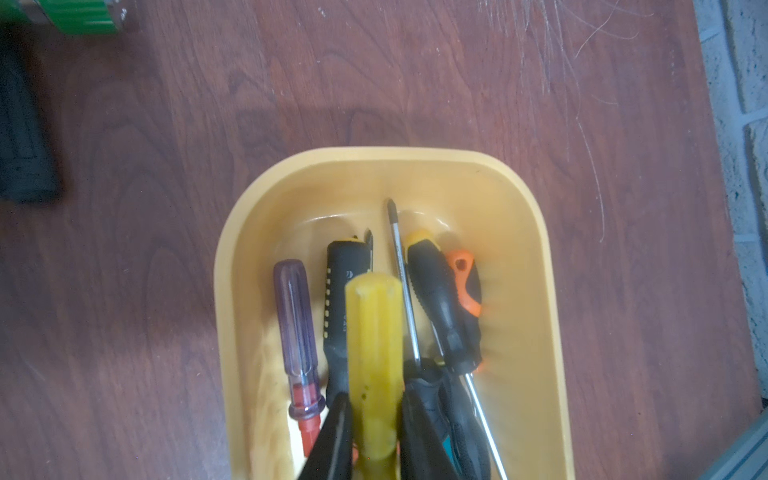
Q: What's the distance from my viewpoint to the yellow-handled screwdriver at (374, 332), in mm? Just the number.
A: 66
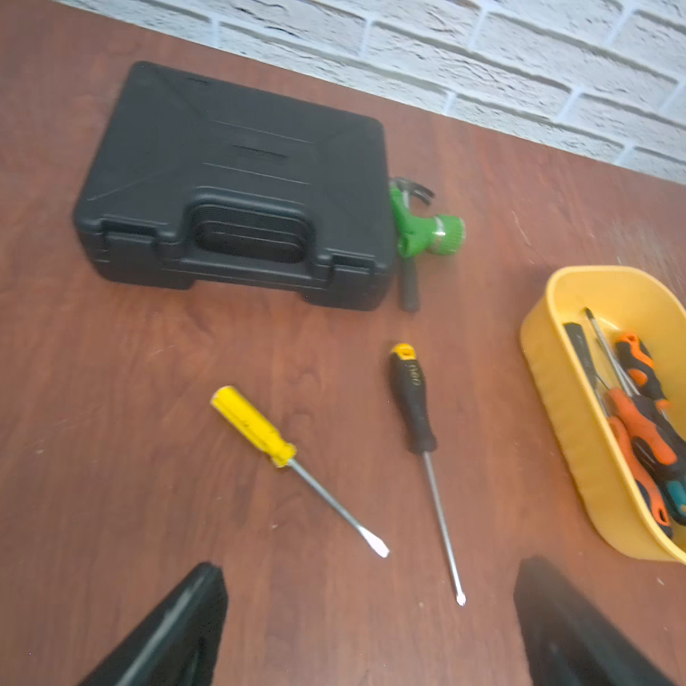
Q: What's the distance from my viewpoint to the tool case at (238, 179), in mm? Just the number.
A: 308
